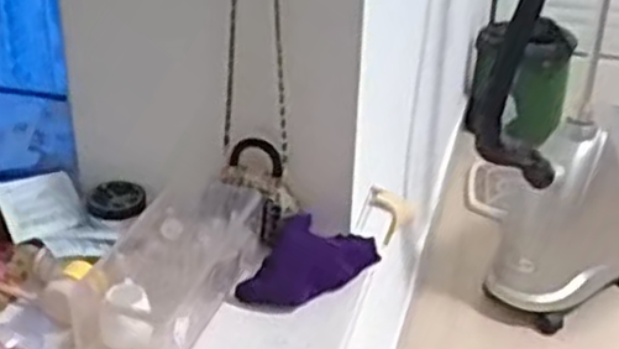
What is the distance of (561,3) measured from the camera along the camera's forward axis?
2656 mm

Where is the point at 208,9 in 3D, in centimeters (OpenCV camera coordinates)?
(-9.9, -16.1, 89.6)

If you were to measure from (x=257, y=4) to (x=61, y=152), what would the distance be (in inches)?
15.15

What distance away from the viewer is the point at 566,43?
2815mm

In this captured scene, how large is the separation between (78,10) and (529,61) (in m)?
1.92

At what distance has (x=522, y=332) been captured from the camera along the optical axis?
1.78 meters

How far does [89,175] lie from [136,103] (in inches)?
5.04

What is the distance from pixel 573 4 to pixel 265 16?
2029 millimetres

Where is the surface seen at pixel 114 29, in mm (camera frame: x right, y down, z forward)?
(-216, -161, 1004)

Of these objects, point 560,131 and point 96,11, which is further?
point 560,131

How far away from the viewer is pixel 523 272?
180.2 centimetres

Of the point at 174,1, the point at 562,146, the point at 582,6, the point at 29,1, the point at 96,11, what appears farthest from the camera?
the point at 582,6

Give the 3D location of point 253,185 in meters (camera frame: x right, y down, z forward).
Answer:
(-0.059, 0.011, 0.958)

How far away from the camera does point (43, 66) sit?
1240 mm

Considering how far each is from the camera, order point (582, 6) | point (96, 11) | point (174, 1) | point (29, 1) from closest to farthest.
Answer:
1. point (174, 1)
2. point (96, 11)
3. point (29, 1)
4. point (582, 6)

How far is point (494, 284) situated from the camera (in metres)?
1.83

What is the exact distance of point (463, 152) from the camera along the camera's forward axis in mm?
2488

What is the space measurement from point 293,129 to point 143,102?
18.0cm

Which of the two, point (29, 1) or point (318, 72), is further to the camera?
point (29, 1)

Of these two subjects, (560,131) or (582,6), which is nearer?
(560,131)

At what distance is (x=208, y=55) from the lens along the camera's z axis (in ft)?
3.00

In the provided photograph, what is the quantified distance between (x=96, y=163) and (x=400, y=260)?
77.5 cm

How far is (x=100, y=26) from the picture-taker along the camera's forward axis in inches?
40.05
